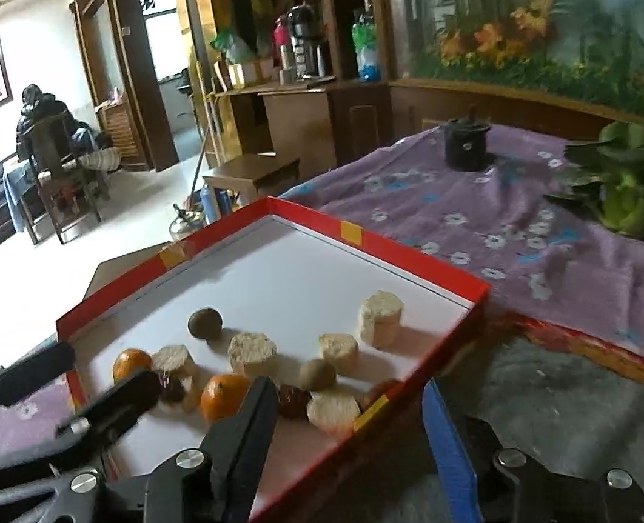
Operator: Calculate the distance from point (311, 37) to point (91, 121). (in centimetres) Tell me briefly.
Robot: Straight-line distance, point (311, 37) to point (91, 121): 373.7 centimetres.
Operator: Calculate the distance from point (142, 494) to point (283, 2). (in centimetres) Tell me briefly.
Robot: Straight-line distance, point (142, 494) to point (283, 2): 226.3 centimetres.
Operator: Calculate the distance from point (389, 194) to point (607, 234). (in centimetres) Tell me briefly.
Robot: Straight-line distance, point (389, 194) to point (607, 234): 25.3 centimetres.
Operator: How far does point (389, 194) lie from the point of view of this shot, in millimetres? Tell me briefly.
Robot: In this image, the depth of point (389, 194) is roughly 433 millimetres.
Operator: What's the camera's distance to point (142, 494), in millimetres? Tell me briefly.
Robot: In this image, the depth of point (142, 494) is roughly 65 millimetres.
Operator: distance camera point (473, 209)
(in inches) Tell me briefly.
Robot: Point (473, 209) appears at a camera distance of 15.0 inches.
